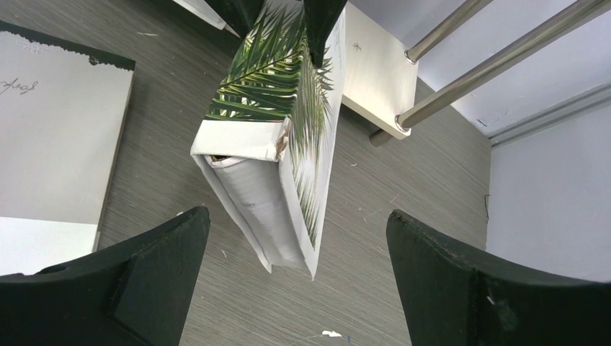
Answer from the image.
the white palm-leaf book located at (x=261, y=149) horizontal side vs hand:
left
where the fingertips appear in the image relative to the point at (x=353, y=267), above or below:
above
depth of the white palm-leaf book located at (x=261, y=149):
4.9 inches
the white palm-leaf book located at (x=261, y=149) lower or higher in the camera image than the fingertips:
higher
